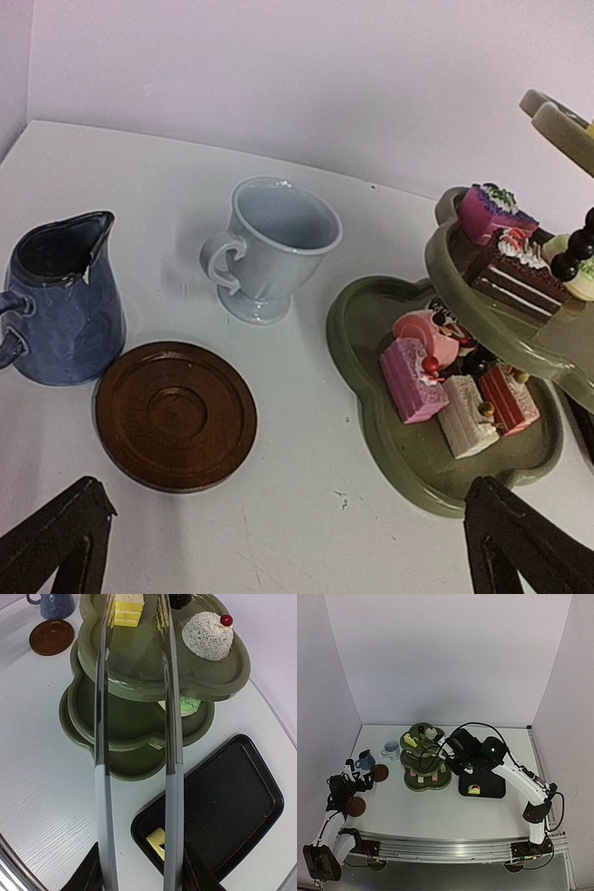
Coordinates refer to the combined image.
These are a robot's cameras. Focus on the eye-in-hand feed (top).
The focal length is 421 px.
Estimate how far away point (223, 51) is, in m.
0.445
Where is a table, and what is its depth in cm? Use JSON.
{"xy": [277, 519], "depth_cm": 24.7}
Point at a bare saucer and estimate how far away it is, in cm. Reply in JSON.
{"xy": [176, 415], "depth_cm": 26.7}
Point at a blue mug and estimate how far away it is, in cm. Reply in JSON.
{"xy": [56, 303], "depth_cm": 21.6}
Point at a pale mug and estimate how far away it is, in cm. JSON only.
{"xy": [271, 260], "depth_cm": 29.3}
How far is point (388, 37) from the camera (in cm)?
45.3
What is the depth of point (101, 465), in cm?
23.0
